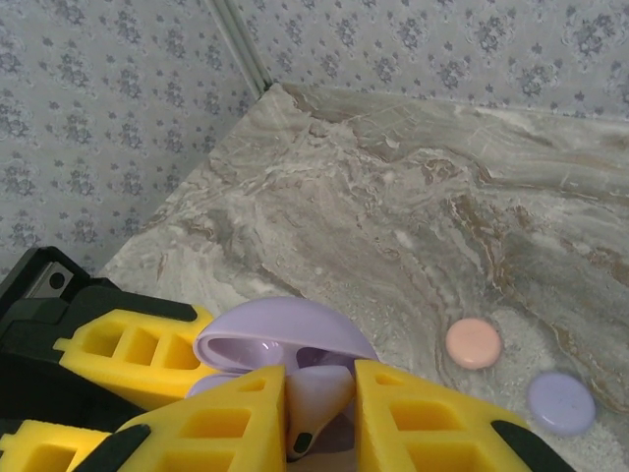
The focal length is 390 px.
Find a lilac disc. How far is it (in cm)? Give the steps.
Pixel: (561, 401)
Edge pixels: (548, 429), (574, 378)
Apparent size = sqrt((574 - 548)^2 + (429 - 378)^2) = 57 px
True size: about 4.8 cm
Depth = focal length * true size / apparent size = 390 * 4.8 / 57 = 32.8 cm
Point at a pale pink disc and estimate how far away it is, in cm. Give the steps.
Pixel: (474, 343)
Edge pixels: (445, 343), (501, 343)
Apparent size = 501 - 445 = 56 px
True size: about 5.1 cm
Depth = focal length * true size / apparent size = 390 * 5.1 / 56 = 35.5 cm
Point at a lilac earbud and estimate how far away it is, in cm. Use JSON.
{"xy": [316, 393], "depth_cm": 8.2}
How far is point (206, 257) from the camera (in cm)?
57.4
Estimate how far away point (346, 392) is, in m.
0.085
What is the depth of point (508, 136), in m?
0.520
